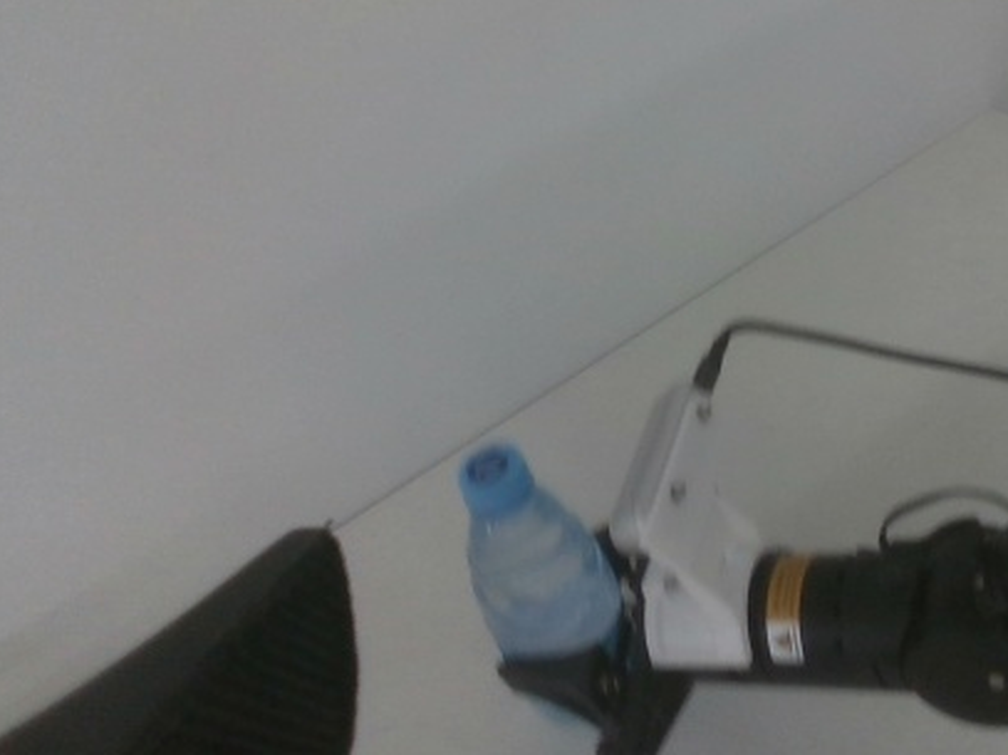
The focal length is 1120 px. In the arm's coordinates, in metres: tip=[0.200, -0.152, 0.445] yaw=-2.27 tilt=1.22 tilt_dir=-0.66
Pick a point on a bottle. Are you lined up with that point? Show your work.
Bottle: at (546, 585)
Spot straight below the gripper: below the image
Gap right in the image ≈ -0.091 m
Gap up in the image ≈ 0.224 m
Image right, in the arm's axes = (cos(yaw), sin(yaw)) = (cos(-2.27), sin(-2.27)) = (-0.644, -0.765)
Image up, in the arm's axes = (-sin(yaw), cos(yaw)) = (0.765, -0.644)
Move = gap right * image right + gap up * image up = -0.091 * (-0.644, -0.765) + 0.224 * (0.765, -0.644) = (0.230, -0.075) m
New position = tip + move = (0.200, -0.152) + (0.230, -0.075) = (0.430, -0.227) m
Distance to move = sqrt(0.230^2 + (-0.075)^2) = 0.242 m
Lined up (within 0.02 m)? 0.242 >= 0.02, so no
